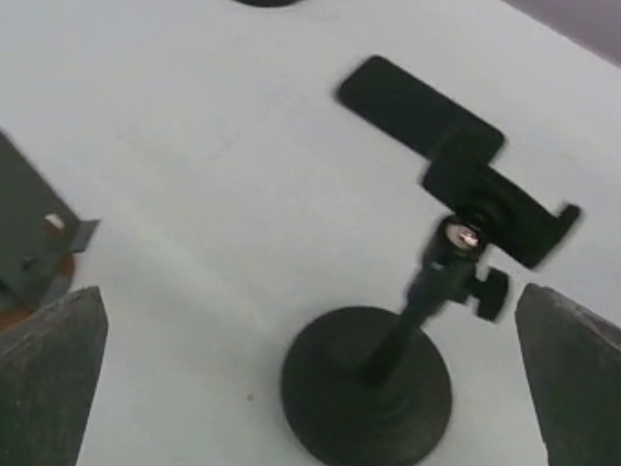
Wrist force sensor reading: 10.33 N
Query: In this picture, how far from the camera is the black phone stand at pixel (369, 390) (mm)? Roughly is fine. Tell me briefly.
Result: It's 448 mm away.
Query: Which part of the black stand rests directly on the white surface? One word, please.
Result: Base
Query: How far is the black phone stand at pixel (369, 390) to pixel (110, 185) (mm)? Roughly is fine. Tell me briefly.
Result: ~239 mm
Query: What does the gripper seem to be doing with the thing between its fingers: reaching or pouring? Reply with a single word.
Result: Reaching
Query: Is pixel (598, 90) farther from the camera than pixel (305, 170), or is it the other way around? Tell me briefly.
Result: Pixel (598, 90) is the farther one.
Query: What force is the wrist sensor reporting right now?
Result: The wrist force sensor is reporting 10.33 N.
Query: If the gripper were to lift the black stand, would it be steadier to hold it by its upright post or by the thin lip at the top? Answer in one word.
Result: Post
